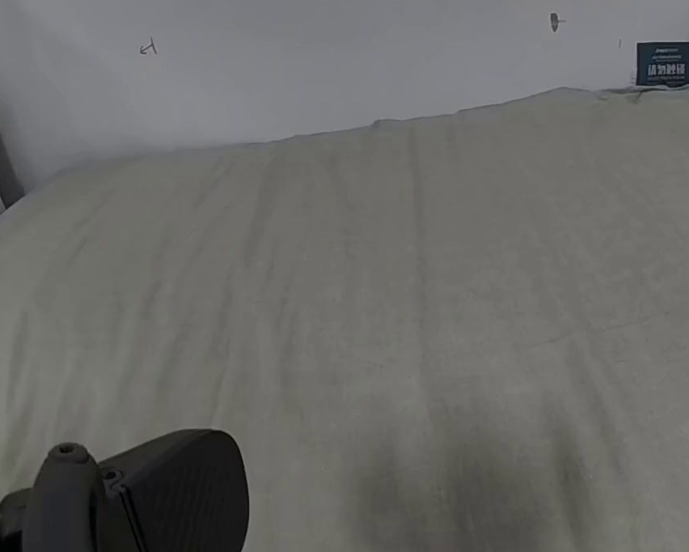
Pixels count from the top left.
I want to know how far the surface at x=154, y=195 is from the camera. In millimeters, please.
The depth is 844 mm.
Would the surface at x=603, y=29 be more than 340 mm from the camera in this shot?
yep
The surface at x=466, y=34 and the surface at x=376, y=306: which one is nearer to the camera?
That would be the surface at x=376, y=306.
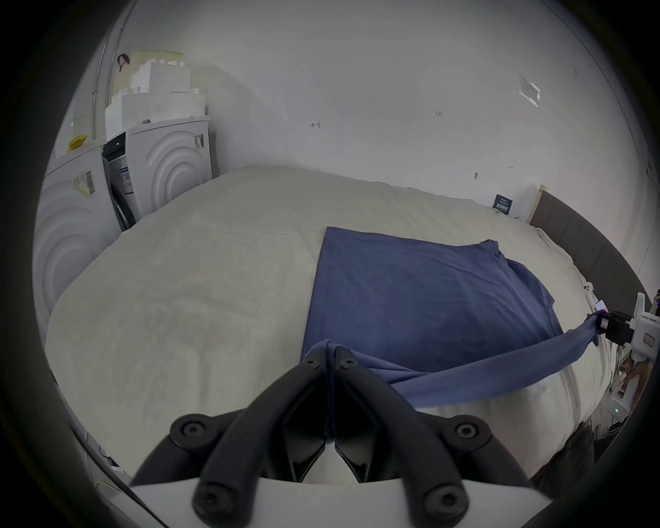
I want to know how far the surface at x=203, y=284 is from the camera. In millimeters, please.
The depth is 275 mm.
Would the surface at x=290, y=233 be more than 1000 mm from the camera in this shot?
nope
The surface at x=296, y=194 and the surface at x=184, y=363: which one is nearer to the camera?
That would be the surface at x=184, y=363.
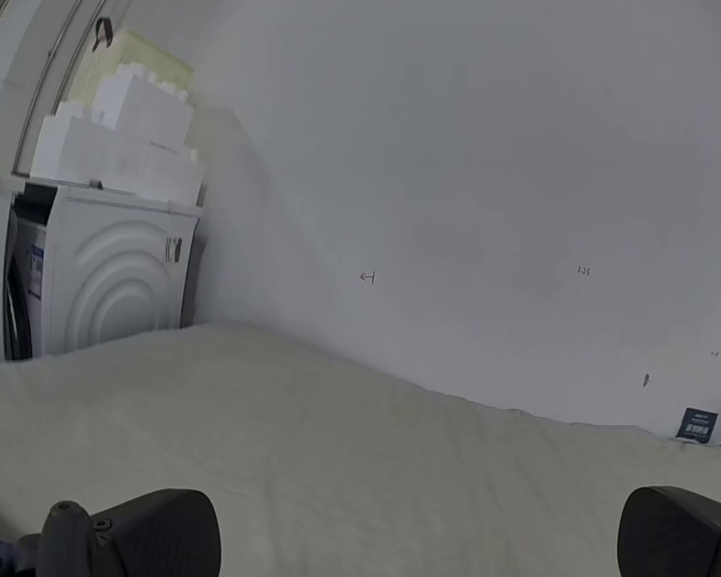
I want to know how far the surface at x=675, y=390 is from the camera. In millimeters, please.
The depth is 882 mm.
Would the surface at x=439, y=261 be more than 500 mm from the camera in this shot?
yep
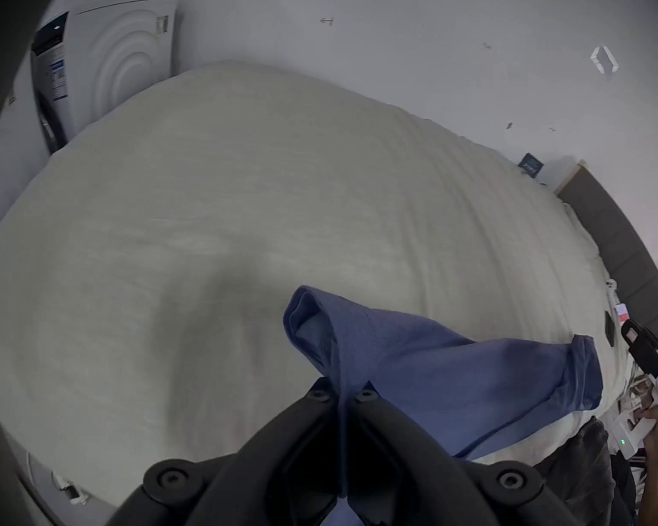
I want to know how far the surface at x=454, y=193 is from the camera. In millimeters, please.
The depth is 471 mm.
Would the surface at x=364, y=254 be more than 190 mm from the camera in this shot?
yep
